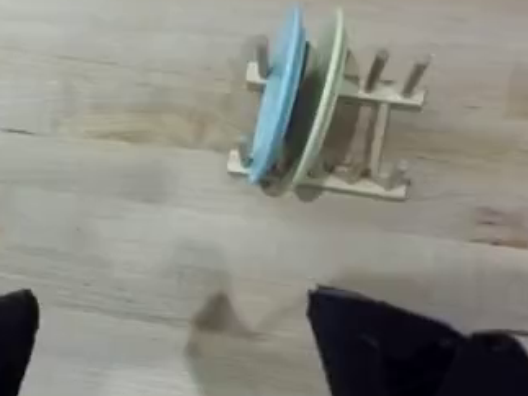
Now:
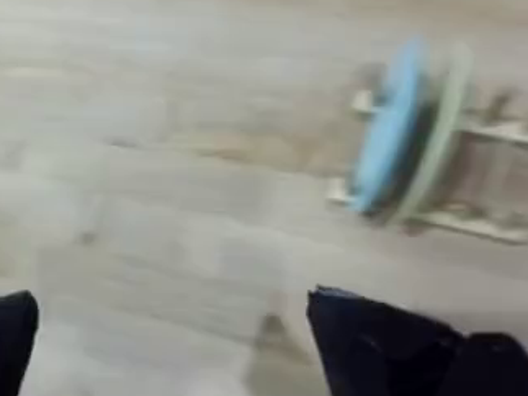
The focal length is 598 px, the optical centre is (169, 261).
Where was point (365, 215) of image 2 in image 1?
[260, 185]
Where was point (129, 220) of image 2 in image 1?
[31, 209]
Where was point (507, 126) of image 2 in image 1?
[385, 90]
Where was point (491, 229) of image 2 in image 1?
[376, 189]
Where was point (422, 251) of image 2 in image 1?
[318, 215]
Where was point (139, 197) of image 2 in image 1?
[39, 185]
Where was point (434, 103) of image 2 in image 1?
[320, 72]
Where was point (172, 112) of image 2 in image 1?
[64, 95]
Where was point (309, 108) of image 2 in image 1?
[200, 84]
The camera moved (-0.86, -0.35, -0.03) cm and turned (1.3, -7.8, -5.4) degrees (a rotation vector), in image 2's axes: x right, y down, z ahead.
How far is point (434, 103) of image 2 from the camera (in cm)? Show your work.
In image 1: (320, 72)
Lens distortion: small
Corrected for the turn = (320, 72) rotated by (-1.3, 7.8, 5.4) degrees = (426, 98)
Shift in x = 426 − 434 = -8 px, too small to triangulate
Depth by eye ≈ 42.1 cm
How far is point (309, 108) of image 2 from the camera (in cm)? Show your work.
In image 1: (200, 84)
Lens distortion: small
Corrected for the turn = (200, 84) rotated by (-1.3, 7.8, 5.4) degrees = (298, 103)
Shift in x = 298 − 309 = -11 px
Pixels from centre = 298 − 169 = 129 px
Depth = (focal length × move right − pixels from centre × move ahead) / shift = (598 × (-0.86) − 129 × (-0.03)) / (-11) = (-514.28 − (-3.87)) / (-11) = -510.41 / (-11) = 46.4 cm
